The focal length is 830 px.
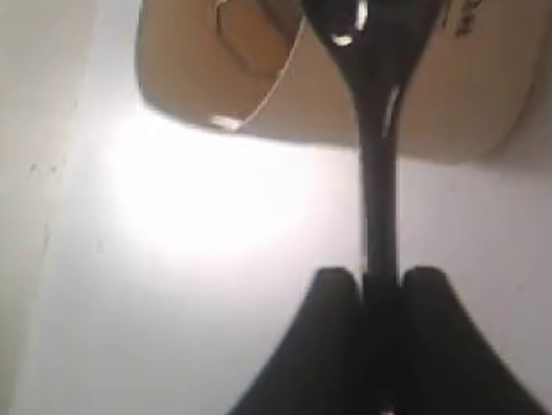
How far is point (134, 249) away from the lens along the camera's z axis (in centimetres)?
73.8

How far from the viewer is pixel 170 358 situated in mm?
639

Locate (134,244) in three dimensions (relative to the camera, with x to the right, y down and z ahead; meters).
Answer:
(-0.117, 0.030, 0.740)

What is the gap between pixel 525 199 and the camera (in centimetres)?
39.3

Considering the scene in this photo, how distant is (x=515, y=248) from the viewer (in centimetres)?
39.4

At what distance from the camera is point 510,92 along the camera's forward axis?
387mm

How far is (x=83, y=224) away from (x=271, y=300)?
13.94 inches

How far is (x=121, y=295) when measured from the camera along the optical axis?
0.74m

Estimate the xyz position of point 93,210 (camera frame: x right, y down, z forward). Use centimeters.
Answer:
(-16.8, 0.2, 83.2)

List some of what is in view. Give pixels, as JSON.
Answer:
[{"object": "circle bin", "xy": [500, 5]}]

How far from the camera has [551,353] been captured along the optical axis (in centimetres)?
36.9

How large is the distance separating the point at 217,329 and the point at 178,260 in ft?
0.29

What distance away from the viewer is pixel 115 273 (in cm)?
75.9

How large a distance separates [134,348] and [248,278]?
16.0 cm

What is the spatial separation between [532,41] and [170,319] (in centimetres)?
36.4
